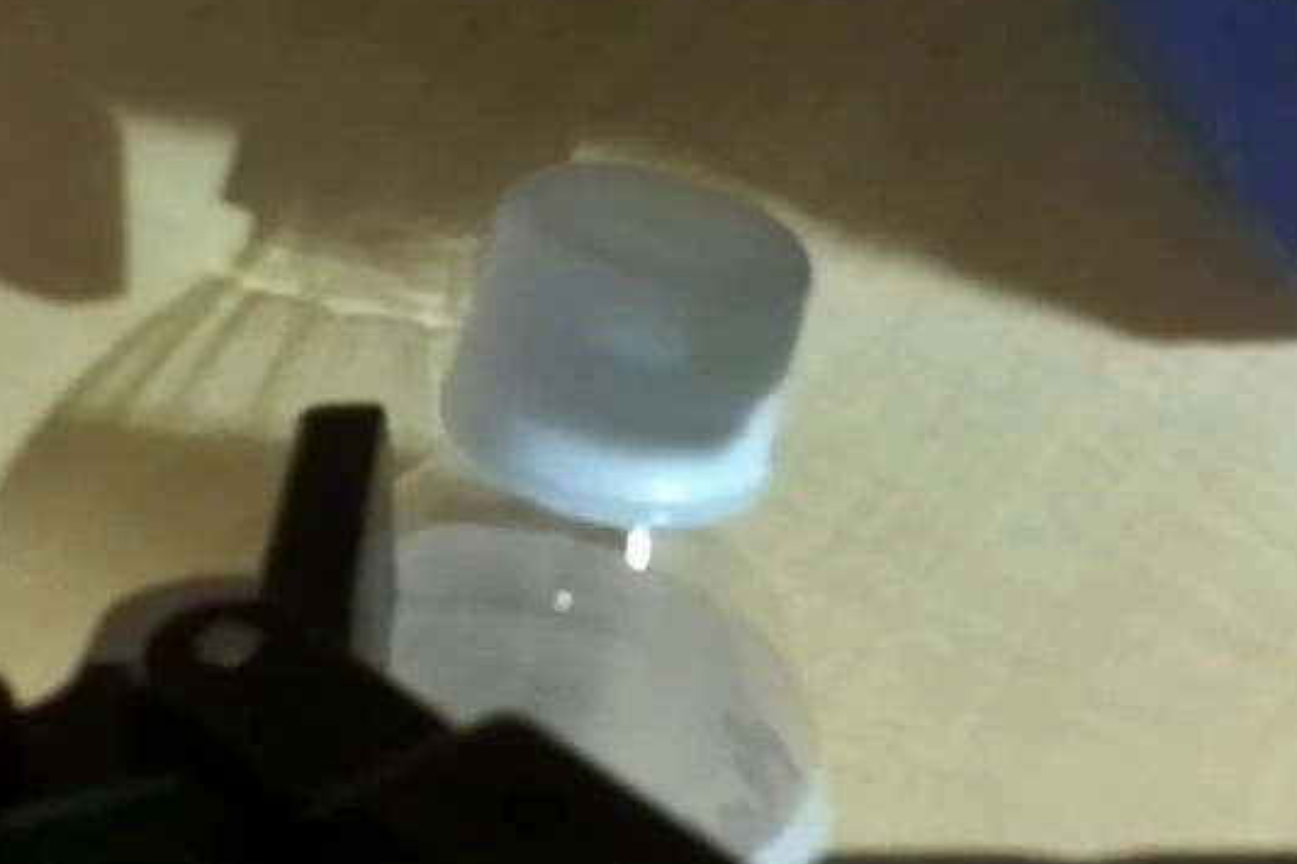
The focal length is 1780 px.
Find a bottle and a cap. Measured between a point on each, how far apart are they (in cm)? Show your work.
Bottle: pixel (585, 487), depth ≈ 17.1 cm
Cap: pixel (638, 305), depth ≈ 16.7 cm
Offset across the image ≈ 1.8 cm
Depth offset = 17.1 − 16.7 = 0.4 cm
Straight-line distance = √(offset across the image² + depth offset²) = √(1.8² + 0.4²) = 1.8 cm
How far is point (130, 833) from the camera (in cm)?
11.2
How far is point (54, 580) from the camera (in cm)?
21.4
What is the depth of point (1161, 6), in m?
0.20
